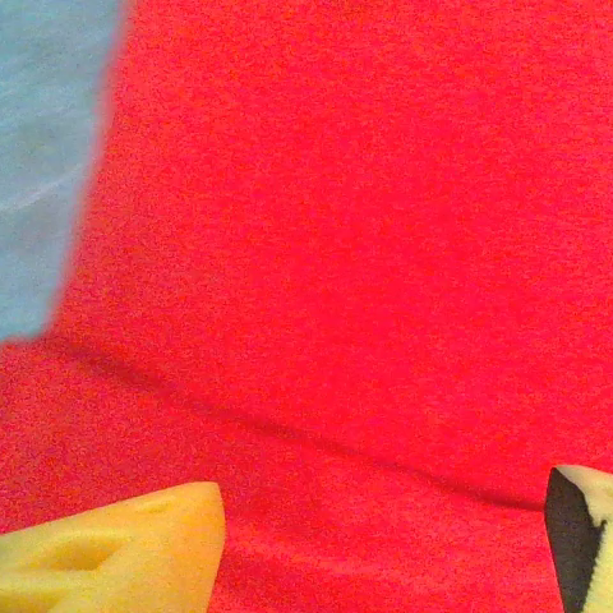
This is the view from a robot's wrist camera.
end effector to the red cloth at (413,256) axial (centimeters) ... 9.2
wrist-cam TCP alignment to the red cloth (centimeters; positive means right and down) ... +1.0, -1.4
